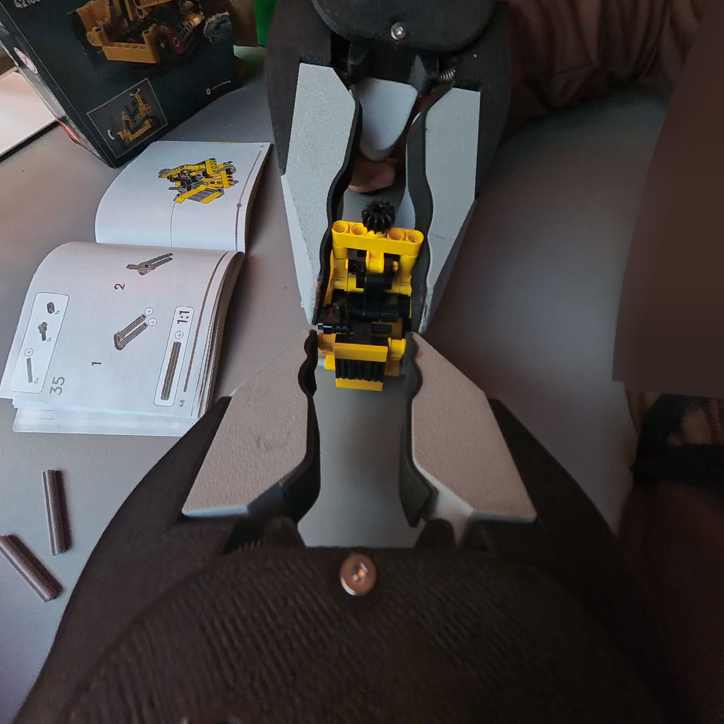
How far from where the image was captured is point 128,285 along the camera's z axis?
169 millimetres

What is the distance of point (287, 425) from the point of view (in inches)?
3.24

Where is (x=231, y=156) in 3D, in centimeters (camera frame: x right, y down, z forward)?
(-10.2, -16.0, 23.7)

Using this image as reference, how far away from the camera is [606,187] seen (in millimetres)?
232

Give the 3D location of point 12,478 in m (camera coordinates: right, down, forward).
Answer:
(-0.171, 0.057, 0.149)

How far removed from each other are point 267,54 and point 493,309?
16.3 centimetres

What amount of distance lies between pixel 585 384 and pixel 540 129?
0.23 m

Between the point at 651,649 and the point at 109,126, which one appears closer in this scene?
the point at 651,649

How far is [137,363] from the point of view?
160 millimetres

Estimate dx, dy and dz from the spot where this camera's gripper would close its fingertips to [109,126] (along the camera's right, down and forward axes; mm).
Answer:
(-181, -154, 65)

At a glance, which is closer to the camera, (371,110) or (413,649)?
(413,649)

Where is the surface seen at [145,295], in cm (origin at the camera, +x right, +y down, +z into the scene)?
(-12.0, -3.7, 16.8)

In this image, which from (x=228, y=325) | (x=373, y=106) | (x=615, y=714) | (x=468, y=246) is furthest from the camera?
(x=468, y=246)

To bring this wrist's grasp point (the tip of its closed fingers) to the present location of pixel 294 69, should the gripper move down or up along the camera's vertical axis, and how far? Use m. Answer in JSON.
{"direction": "up", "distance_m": 0.098}

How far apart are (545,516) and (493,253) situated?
0.610 feet

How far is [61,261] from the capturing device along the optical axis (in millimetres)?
172

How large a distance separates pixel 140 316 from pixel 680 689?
0.28 m

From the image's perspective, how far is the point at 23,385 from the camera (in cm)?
15.6

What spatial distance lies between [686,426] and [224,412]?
18.8 centimetres

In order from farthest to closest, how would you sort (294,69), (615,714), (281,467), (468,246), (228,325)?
(468,246) > (228,325) > (294,69) > (281,467) > (615,714)

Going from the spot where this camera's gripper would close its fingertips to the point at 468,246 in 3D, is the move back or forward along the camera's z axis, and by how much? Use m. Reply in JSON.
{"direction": "forward", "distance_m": 0.057}

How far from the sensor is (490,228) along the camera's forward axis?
8.48 inches

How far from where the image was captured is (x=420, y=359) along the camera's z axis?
10.9 centimetres

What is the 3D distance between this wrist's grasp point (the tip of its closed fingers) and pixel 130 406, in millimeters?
124

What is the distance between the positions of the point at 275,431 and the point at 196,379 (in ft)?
0.33

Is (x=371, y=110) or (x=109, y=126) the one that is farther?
(x=109, y=126)

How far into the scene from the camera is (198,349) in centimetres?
16.3
